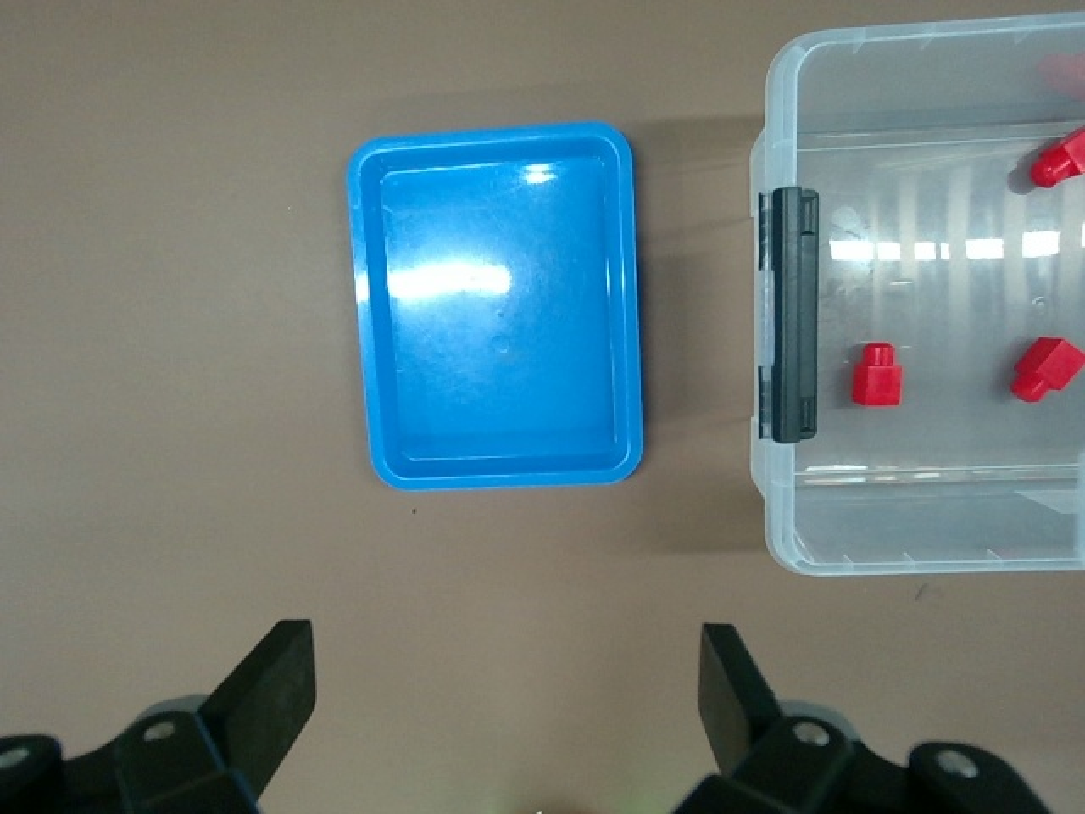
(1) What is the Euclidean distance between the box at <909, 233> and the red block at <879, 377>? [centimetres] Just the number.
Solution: 14.0
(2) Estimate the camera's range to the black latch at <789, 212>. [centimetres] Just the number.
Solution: 45.0
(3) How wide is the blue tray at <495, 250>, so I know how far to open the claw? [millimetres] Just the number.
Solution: 266
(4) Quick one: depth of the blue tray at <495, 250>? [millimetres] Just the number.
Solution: 634
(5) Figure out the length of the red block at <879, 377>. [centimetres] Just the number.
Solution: 5.7
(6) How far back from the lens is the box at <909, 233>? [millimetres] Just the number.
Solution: 607
